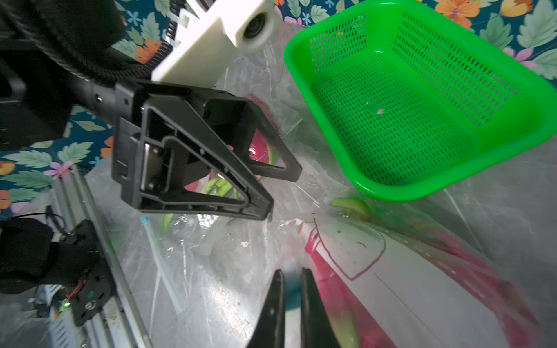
Depth-wise, point (112, 277) or point (481, 101): which comes first?
point (481, 101)
Give me the depth of point (397, 190). Report lengths in millimetres. Roughly is fine. Just the number.
229
Camera distance of point (386, 19) (millimetres)? Roughly is fine. Just the number.
404
Compare point (104, 336) with point (271, 81): which one is closer to the camera?
point (104, 336)
What is the depth value of point (250, 120) (millimetres)? Roughly is fine. Just the number.
169
If you measured straight from point (481, 101) to point (271, 81) with a ruler, what would you get (millimetres)? Roughly is fine. Just the number.
421
